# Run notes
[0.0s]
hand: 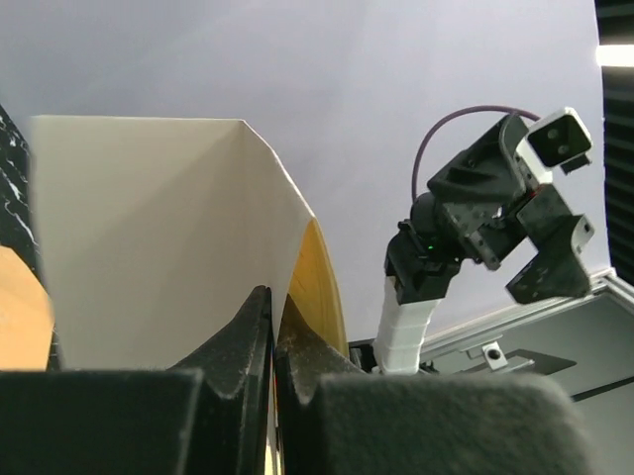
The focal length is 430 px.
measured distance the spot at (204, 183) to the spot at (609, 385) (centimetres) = 312.2
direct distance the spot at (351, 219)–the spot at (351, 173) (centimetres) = 9.5
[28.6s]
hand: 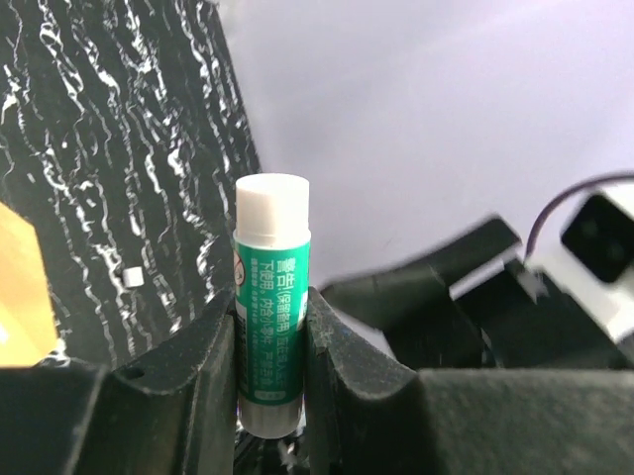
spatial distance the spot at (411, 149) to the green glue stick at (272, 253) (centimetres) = 67.8
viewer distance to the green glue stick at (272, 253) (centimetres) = 10.3
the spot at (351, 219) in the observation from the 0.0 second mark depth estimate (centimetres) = 86.3
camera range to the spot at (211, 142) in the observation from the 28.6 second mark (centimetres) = 69.1
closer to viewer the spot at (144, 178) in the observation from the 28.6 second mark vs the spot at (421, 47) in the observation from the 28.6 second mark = spot at (144, 178) in the observation from the 28.6 second mark
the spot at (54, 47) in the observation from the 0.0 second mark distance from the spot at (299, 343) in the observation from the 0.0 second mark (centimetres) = 84.0
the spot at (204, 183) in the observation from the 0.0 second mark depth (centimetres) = 18.0
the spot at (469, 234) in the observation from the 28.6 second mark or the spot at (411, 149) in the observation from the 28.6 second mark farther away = spot at (411, 149) in the observation from the 28.6 second mark
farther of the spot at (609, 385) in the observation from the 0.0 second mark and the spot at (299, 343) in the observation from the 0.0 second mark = spot at (609, 385) in the observation from the 0.0 second mark
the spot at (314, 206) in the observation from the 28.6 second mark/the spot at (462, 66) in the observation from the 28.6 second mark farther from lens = spot at (314, 206) in the observation from the 28.6 second mark
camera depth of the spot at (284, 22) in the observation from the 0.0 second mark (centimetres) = 70.7
